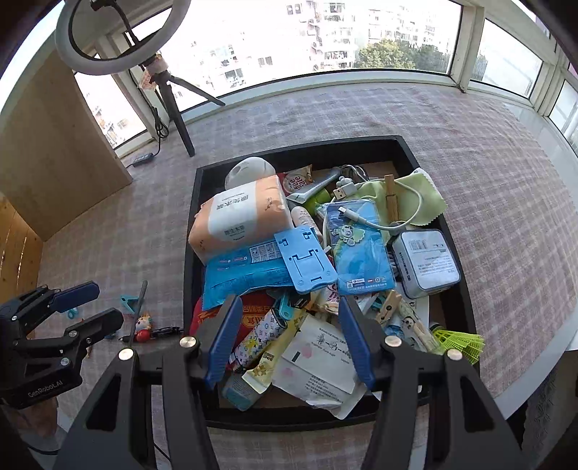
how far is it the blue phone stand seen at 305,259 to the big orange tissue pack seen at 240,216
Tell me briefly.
Around 7.7 centimeters, point to point.
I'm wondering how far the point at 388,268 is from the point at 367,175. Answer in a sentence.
The distance is about 14.5 centimeters.
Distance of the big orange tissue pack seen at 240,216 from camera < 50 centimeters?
yes
